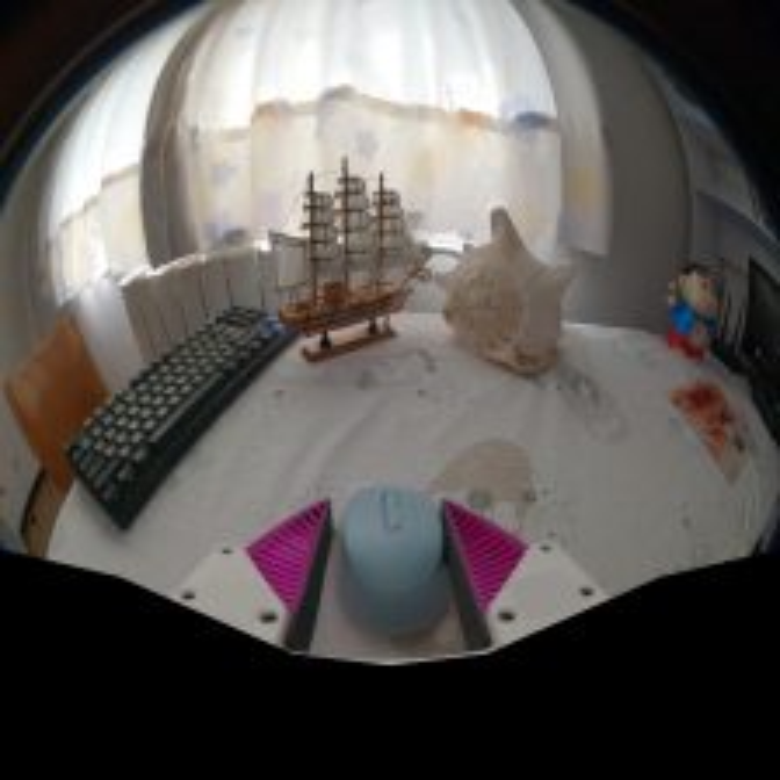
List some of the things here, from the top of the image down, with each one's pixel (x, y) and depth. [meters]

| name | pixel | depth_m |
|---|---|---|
| wooden model sailing ship | [349, 238] | 0.302 |
| white conch shell | [503, 301] | 0.336 |
| white radiator | [165, 304] | 0.613 |

